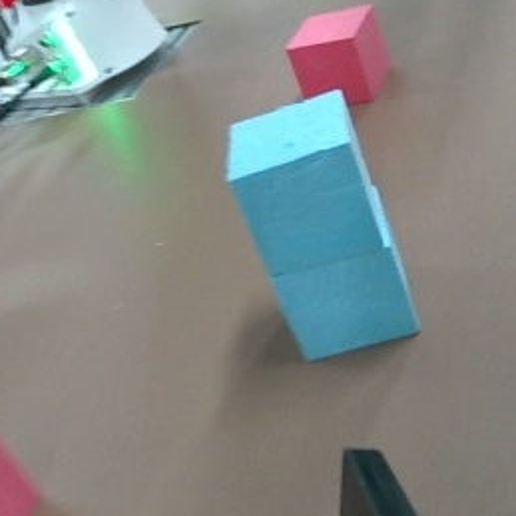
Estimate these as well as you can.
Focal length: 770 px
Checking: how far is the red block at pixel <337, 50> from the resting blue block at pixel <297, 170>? 28.8 cm
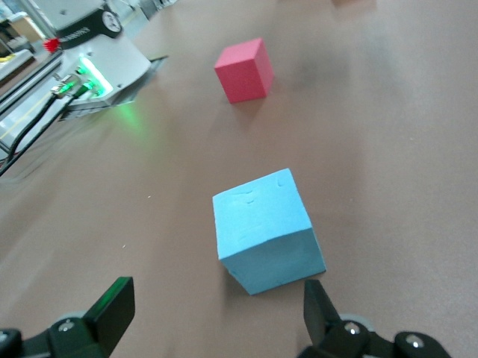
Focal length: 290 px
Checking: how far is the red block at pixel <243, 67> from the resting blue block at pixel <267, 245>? 27.9 cm
